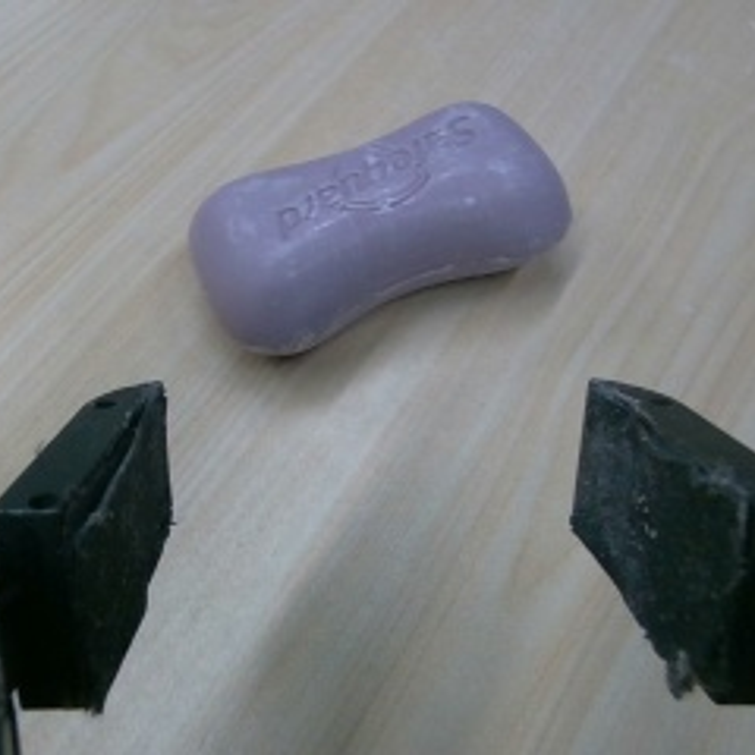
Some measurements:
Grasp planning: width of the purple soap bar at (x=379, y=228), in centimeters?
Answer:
Probably around 3.8 cm.
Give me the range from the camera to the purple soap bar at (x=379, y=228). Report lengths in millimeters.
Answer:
The purple soap bar at (x=379, y=228) sits about 156 mm away.
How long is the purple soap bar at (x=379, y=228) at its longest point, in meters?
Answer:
That's around 0.088 m.
